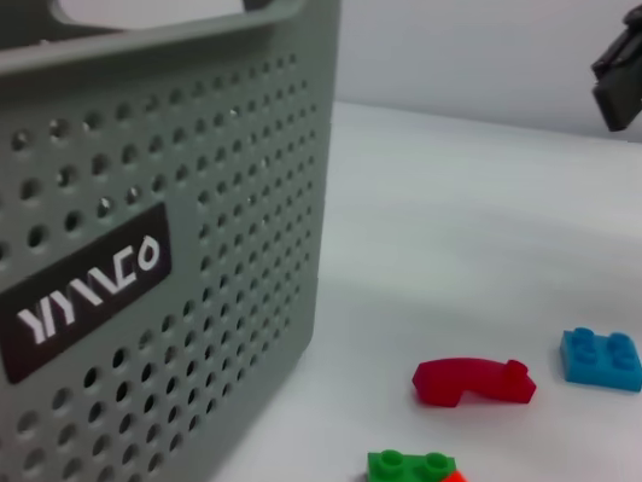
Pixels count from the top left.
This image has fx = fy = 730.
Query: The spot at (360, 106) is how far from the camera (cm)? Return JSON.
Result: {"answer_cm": 82.7}
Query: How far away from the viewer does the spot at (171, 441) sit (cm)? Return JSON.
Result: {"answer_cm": 22.2}
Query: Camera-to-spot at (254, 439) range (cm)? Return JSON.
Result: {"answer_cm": 28.3}
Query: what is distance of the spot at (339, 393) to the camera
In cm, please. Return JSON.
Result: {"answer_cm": 31.5}
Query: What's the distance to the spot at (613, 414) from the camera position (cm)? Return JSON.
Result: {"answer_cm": 31.3}
